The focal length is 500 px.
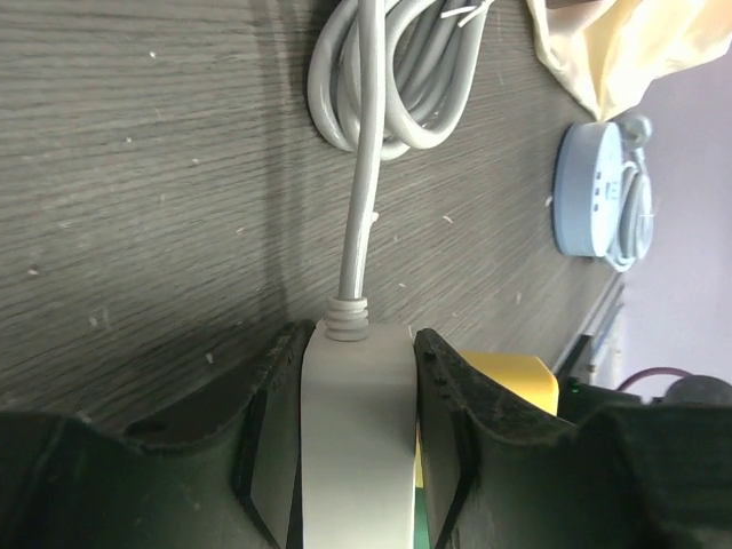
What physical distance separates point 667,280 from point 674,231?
6.8 cm

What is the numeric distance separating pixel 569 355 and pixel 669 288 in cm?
27.4

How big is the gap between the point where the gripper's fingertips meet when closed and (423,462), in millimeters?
46

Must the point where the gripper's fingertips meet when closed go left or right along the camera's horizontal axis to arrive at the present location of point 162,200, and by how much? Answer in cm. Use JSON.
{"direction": "left", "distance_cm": 4.7}

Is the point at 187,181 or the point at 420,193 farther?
the point at 420,193

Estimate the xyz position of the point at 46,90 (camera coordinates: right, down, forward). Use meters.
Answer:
(-0.064, -0.037, 0.098)

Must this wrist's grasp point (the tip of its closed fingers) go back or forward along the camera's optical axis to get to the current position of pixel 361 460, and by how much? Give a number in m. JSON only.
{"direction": "back", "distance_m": 0.025}

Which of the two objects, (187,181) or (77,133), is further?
(187,181)

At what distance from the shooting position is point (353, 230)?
13.9 cm

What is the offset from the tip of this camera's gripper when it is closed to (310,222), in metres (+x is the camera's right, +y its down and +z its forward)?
(-0.016, -0.036, 0.016)

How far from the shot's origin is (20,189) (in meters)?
0.10

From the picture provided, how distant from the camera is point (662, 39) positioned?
39.7 cm

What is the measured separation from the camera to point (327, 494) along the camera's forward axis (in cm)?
12.6

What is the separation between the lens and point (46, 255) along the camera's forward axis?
102 millimetres

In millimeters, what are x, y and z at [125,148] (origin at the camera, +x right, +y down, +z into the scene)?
(-55, -29, 113)

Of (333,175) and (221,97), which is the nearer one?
(221,97)

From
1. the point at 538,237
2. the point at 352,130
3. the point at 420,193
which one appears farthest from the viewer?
the point at 538,237

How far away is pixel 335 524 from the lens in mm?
128

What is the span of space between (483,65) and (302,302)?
0.17 m

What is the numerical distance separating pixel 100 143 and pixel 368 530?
11.4 cm

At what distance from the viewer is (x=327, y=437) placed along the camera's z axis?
4.85 inches

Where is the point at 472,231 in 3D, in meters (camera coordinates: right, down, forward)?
(0.058, -0.023, 0.269)

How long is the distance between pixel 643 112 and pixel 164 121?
626 mm

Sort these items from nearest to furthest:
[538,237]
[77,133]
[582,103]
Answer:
1. [77,133]
2. [538,237]
3. [582,103]

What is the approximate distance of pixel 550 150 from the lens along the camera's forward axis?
1.193ft

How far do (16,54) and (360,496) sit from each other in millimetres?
123

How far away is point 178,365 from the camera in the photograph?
0.13 meters
